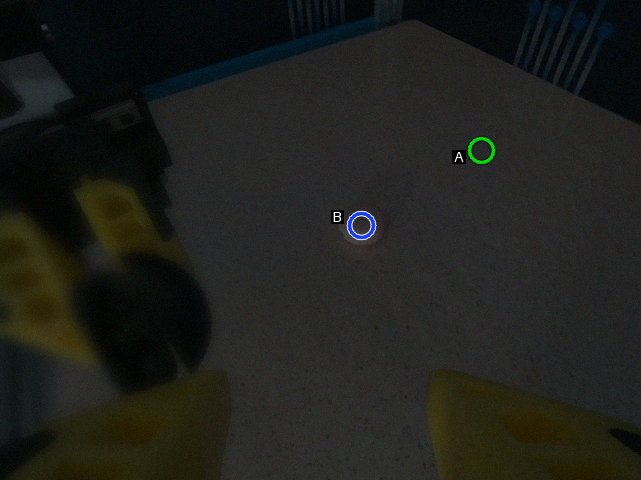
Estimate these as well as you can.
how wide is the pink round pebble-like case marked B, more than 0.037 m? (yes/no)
yes

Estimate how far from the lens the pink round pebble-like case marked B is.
0.39 m

